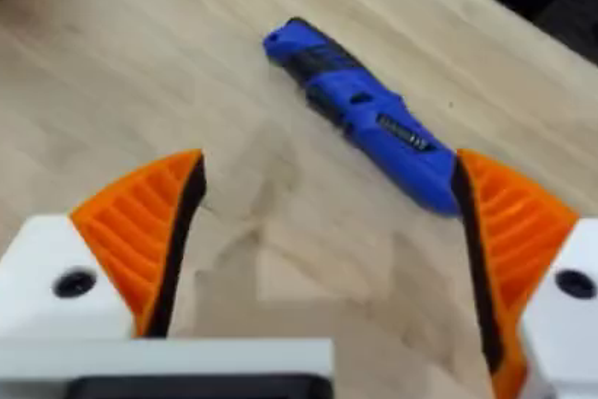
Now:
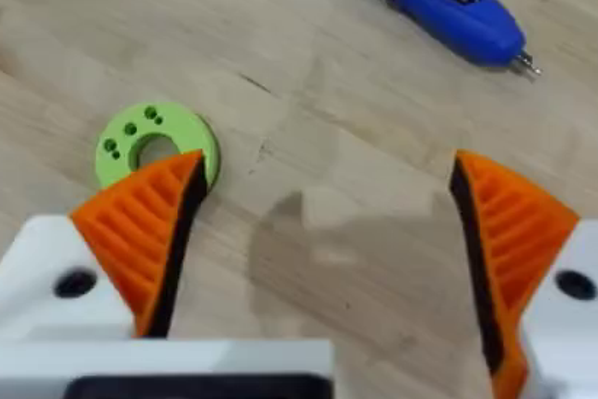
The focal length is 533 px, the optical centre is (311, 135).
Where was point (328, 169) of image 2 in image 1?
[264, 306]
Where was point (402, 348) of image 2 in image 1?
out of view
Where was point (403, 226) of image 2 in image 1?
[338, 378]
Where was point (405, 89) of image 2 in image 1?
[353, 227]
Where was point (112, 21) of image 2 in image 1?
[53, 117]
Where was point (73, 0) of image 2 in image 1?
[14, 89]
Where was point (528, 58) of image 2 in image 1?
hidden
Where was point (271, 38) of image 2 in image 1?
[222, 157]
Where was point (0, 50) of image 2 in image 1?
out of view
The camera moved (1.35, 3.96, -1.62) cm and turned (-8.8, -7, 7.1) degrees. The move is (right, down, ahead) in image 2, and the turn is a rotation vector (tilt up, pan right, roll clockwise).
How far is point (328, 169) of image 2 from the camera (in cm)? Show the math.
Same point in image 1: (264, 306)
Lens distortion: small
Corrected for the turn = (264, 306) rotated by (8.8, 7, -7.1) degrees = (345, 220)
Disparity in y = 220 - 169 = 51 px
Pixels from centre = 220 - 135 = 85 px
Depth = (focal length × move down - pixels from centre × move ahead) / disparity = (533 × 3.96 - 85 × (-1.62)) / 51 = (2110.68 - (-137.7)) / 51 = 2248.38 / 51 = 44.1 cm
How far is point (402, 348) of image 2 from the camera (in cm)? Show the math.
Same point in image 1: out of view, so can't triangulate
Depth ≈ 42.0 cm
